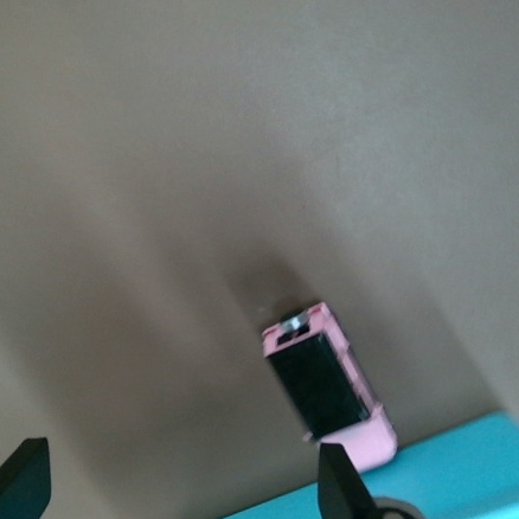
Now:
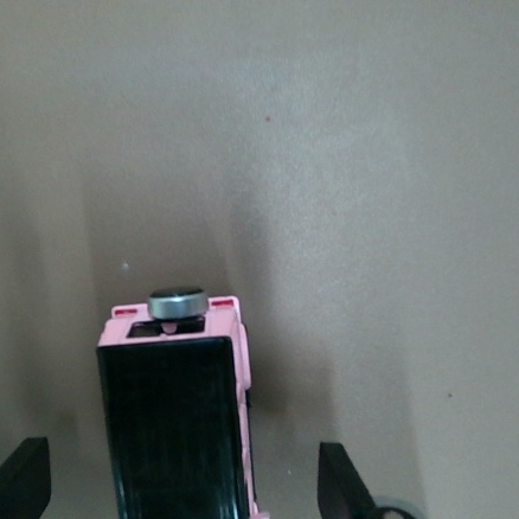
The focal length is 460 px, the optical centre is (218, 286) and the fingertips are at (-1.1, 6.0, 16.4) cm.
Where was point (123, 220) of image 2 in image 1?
[251, 286]
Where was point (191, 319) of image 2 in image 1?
[302, 327]
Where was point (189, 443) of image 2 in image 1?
[323, 387]
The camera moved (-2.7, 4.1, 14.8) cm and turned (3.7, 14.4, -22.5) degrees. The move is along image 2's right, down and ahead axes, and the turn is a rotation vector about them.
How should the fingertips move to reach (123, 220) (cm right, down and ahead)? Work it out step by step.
In image 1: (251, 286)
Lens distortion: small
Without the rotation = (251, 286) rotated by (-3.7, -14.4, 22.5) degrees = (129, 305)
Disparity in y = 305 - 220 = 85 px
Pixels from centre = 305 - 286 = 19 px
Depth = (focal length · move down - pixels from centre · move ahead) / disparity = (460 · 4.1 - 19 · 14.8) / 85 = (1886 - 281.2) / 85 = 1604.8 / 85 = 18.9 cm
Right of the camera = (x - centre x) · depth / focal length = (123 - 218) · 18.9 / 460 = -3.9 cm
Down from the camera = (y - centre y) · depth / focal length = (220 - 286) · 18.9 / 460 = -2.7 cm
From the fingertips = (right, down, depth) - fingertips = (-3.9, -2.7, 18.9) - (-1.1, 6.0, 16.4) = (-2.8, -8.7, 2.5) cm
Between the fingers? no
